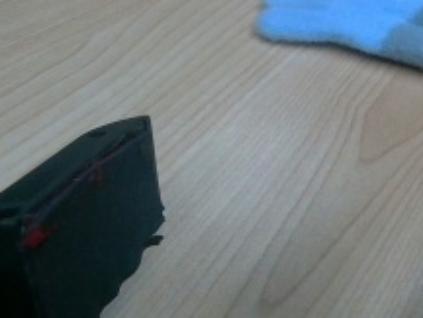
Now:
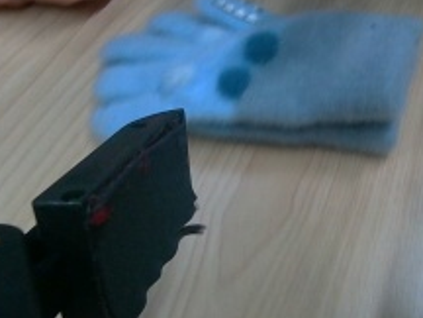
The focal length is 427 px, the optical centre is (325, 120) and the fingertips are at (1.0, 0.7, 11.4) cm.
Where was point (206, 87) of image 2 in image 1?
[357, 19]
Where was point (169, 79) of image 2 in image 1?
[325, 8]
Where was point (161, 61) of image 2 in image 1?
out of view
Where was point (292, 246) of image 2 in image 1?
out of view
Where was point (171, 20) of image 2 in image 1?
out of view
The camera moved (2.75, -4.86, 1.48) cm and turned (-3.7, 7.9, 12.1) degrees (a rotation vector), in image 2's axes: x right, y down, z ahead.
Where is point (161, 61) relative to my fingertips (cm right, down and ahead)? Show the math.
In image 1: out of view, so can't triangulate
Depth ≈ 18.9 cm
Right of the camera = (x − centre x) × depth / focal length = (161 − 325) × 18.9 / 427 = -7.3 cm
Down from the camera = (y − centre y) × depth / focal length = (61 − 120) × 18.9 / 427 = -2.6 cm
From the fingertips = (right, down, depth) − fingertips = (-7.3, -2.6, 18.9) − (1.0, 0.7, 11.4) = (-8.3, -3.3, 7.5) cm
Between the fingers? no
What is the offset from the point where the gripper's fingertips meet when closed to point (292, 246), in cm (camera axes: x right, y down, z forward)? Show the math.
In image 1: out of view, so can't triangulate
Depth ≈ 14.7 cm
Right of the camera = (x − centre x) × depth / focal length = (292 − 325) × 14.7 / 427 = -1.1 cm
Down from the camera = (y − centre y) × depth / focal length = (246 − 120) × 14.7 / 427 = 4.3 cm
From the fingertips = (right, down, depth) − fingertips = (-1.1, 4.3, 14.7) − (1.0, 0.7, 11.4) = (-2.1, 3.6, 3.3) cm
Between the fingers? no
